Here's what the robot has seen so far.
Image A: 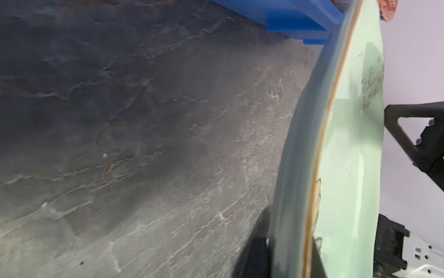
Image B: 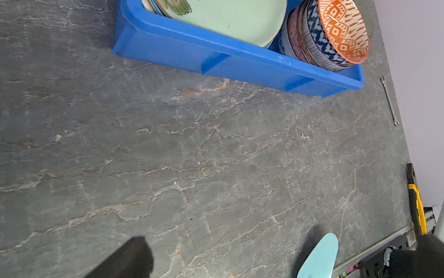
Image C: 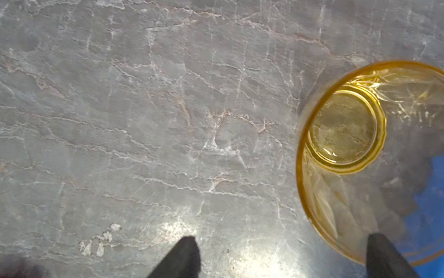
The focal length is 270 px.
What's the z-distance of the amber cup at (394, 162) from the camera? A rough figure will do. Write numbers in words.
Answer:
eighteen centimetres
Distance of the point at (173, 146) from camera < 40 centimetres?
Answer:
yes
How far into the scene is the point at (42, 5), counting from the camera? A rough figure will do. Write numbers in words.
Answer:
twenty-one centimetres
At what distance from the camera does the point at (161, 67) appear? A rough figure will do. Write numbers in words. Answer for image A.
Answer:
nineteen centimetres
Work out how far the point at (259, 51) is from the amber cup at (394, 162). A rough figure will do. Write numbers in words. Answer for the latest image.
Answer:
thirteen centimetres
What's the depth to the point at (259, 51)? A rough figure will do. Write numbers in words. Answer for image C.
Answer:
nineteen centimetres
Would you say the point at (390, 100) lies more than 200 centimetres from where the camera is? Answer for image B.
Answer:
no
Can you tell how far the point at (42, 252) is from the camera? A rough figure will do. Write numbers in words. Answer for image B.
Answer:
twenty-six centimetres
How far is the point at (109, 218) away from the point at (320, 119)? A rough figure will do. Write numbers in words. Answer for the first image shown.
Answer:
sixteen centimetres
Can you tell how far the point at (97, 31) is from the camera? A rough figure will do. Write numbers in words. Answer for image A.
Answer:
sixteen centimetres
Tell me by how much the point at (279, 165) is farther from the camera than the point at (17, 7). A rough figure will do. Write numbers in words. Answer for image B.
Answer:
thirteen centimetres
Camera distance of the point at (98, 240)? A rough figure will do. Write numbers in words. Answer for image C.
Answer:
twenty-four centimetres
